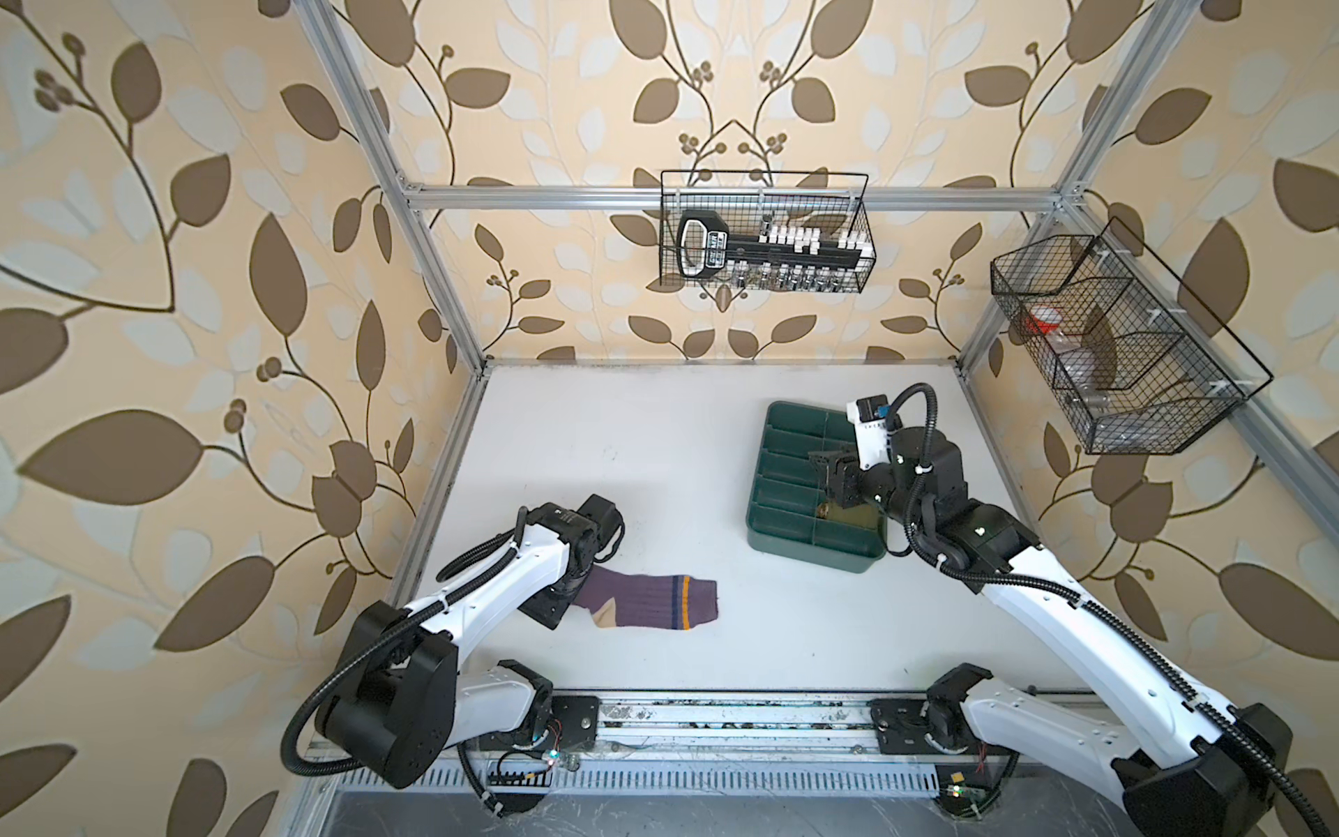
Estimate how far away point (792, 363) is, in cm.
123.0
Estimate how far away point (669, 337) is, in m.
1.21
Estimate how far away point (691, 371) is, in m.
1.22
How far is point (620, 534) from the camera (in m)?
0.74
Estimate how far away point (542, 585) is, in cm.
57.0
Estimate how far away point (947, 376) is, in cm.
121.4
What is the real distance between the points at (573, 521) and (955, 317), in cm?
97.7
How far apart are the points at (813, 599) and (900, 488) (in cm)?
39.9
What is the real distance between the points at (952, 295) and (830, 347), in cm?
27.7
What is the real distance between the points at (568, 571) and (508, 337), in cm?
76.8
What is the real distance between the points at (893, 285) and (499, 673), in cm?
100.7
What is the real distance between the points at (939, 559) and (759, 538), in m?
0.37
